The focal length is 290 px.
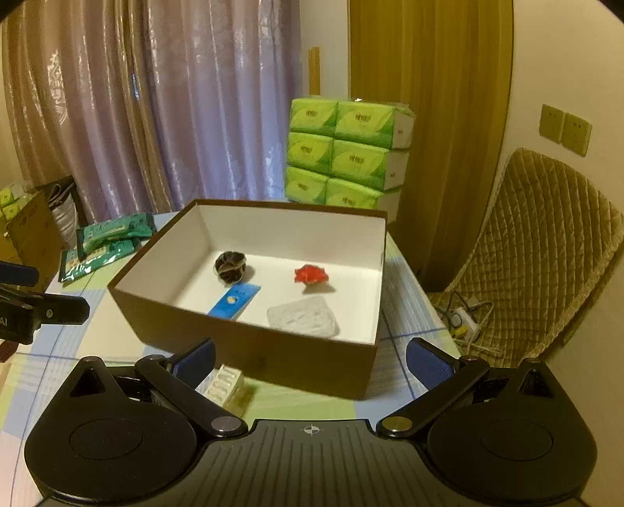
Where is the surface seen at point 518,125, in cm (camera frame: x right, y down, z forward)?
(59.0, -41.2, 60.2)

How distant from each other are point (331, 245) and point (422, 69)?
501 mm

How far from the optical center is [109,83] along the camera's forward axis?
3.096ft

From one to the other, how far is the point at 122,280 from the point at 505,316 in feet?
2.897

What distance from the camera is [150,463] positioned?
0.129ft

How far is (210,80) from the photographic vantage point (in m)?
1.115

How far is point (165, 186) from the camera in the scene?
4.391ft

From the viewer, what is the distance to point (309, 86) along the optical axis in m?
0.898

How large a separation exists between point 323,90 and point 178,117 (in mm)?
826

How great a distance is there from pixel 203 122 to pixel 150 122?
10.94 inches

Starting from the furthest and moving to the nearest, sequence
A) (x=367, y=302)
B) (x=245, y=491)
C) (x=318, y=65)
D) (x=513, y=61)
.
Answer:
(x=318, y=65)
(x=513, y=61)
(x=367, y=302)
(x=245, y=491)

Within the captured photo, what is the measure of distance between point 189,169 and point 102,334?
4.052ft

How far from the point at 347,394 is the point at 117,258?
548 millimetres

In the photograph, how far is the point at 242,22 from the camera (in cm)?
94.7

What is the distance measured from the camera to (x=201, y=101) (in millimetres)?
1187

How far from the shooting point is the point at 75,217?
1189 millimetres

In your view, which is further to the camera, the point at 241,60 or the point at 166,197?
the point at 166,197

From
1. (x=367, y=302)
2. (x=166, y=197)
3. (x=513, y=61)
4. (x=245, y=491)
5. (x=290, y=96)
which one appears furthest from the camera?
(x=166, y=197)

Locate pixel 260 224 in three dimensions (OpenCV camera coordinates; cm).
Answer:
(-8.7, -7.6, 48.3)

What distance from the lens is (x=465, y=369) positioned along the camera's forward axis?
7.9 centimetres

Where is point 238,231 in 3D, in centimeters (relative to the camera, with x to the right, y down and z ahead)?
(-13.0, -6.8, 50.5)

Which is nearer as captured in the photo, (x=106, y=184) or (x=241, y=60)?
(x=241, y=60)

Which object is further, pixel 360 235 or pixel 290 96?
pixel 290 96
